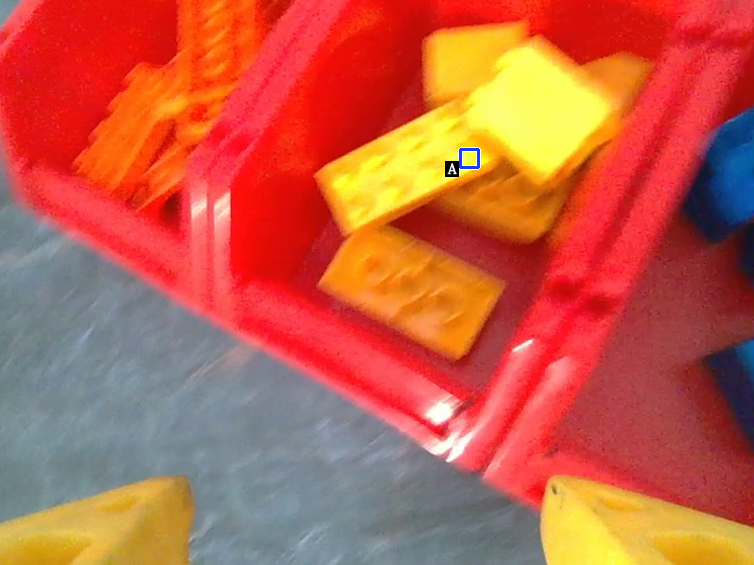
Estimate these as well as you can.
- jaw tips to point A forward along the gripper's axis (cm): 14.0
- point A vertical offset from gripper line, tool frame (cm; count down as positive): -3.3
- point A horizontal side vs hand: right
